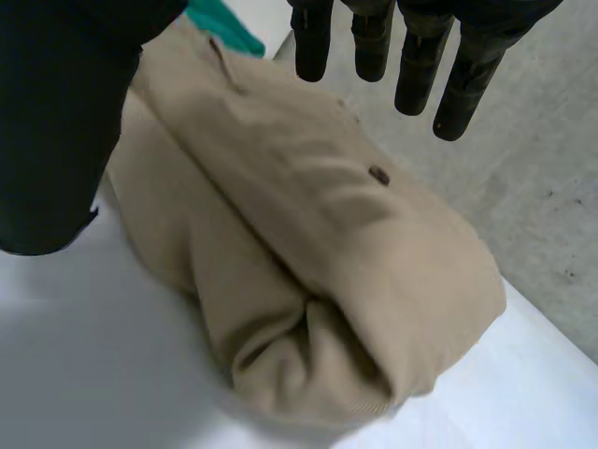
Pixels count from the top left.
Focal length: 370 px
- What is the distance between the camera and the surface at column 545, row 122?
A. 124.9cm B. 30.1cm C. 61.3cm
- C
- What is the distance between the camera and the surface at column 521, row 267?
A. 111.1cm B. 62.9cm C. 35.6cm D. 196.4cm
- B
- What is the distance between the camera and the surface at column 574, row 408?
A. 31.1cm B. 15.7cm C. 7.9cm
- A
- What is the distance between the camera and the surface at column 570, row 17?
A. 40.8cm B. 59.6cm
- B
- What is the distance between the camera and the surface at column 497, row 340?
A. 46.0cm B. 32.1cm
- B
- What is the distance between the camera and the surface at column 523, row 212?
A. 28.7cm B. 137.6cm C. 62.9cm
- C
